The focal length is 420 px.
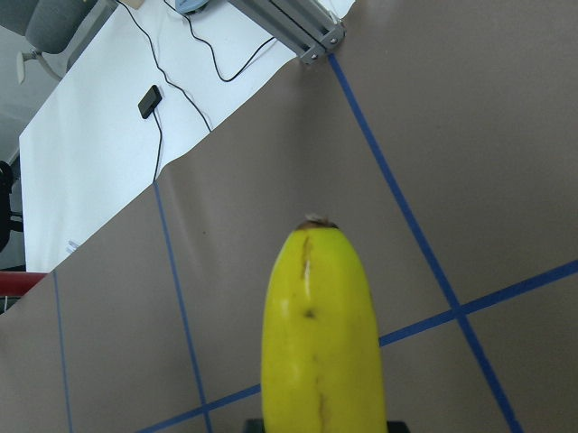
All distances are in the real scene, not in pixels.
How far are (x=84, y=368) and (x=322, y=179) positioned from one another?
66.9 centimetres

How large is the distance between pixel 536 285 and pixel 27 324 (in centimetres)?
114.1

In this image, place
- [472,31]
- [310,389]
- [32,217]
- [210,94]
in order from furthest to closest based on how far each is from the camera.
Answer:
[32,217] > [210,94] > [472,31] > [310,389]

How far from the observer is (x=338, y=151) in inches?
21.93

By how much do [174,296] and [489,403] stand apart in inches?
20.13

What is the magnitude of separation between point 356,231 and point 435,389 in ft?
0.647

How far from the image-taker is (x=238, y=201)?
0.668 meters

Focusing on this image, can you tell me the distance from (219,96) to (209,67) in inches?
3.51

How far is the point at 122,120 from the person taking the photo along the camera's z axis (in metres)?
1.038

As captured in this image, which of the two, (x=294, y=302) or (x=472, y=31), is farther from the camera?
(x=472, y=31)

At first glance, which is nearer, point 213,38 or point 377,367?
point 377,367

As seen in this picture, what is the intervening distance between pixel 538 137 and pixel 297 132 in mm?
310

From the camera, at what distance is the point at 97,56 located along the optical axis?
1.167 metres

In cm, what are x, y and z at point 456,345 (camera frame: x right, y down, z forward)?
(17.3, 13.5, 43.1)

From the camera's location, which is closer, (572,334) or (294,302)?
(294,302)

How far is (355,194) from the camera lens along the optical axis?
1.747ft

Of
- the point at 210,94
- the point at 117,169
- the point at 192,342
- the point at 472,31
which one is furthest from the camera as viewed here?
the point at 117,169

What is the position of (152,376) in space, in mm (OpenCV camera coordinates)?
(-243, 287, 738)

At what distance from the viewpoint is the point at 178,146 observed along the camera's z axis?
88.5 cm

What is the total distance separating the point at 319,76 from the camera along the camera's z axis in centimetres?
58.9

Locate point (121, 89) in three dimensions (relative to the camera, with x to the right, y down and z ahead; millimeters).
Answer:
(-426, -319, 1057)

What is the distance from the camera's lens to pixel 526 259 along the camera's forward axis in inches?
15.81

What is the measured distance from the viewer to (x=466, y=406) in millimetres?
417
